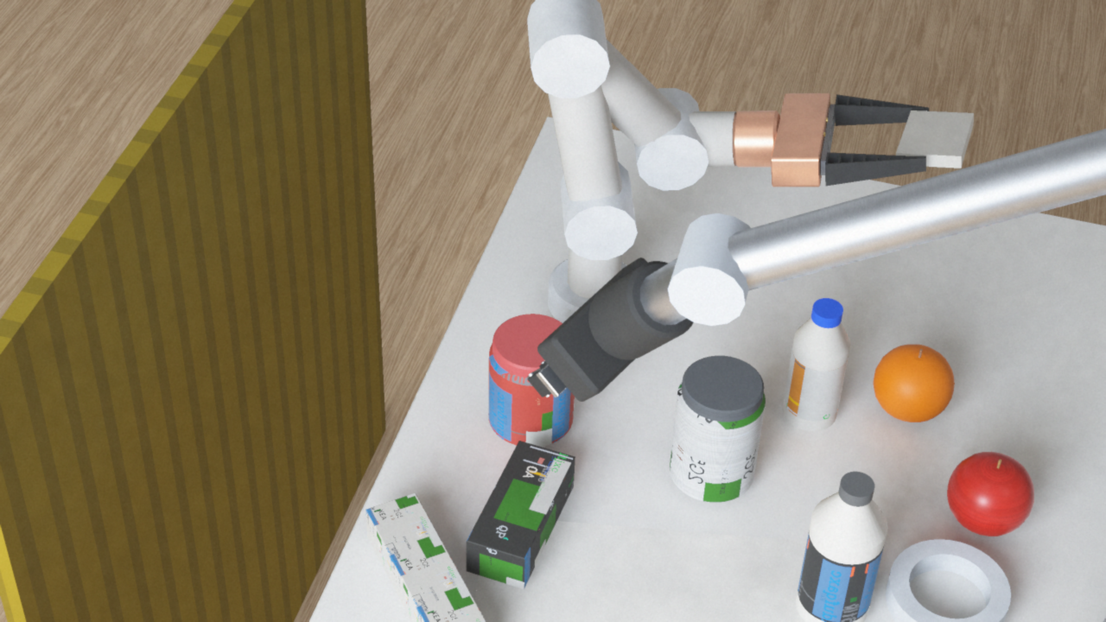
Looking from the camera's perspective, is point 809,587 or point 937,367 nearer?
point 809,587

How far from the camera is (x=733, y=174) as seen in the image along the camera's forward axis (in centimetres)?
220.8

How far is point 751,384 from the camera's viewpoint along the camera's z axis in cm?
177.0

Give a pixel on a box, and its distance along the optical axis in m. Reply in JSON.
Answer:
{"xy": [520, 514], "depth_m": 1.755}

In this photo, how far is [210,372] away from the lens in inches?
78.78

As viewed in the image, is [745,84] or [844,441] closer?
[844,441]

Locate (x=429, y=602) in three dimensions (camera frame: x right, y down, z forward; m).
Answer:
(-0.112, 0.263, 1.682)

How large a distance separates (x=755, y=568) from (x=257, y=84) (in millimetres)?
721

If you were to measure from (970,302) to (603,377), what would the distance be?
2.682 ft

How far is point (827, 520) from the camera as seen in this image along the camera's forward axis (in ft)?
5.40

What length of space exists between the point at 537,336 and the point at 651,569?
9.98 inches

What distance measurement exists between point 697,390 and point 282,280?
0.62 meters

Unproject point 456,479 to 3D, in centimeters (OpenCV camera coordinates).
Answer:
(-9.5, 16.6, 184.6)

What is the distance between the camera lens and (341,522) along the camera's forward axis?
8.655 ft

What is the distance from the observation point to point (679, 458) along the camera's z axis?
5.945ft

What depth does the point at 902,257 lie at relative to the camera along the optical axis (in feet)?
6.92

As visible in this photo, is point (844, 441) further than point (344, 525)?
No

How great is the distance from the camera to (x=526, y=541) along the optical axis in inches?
68.16
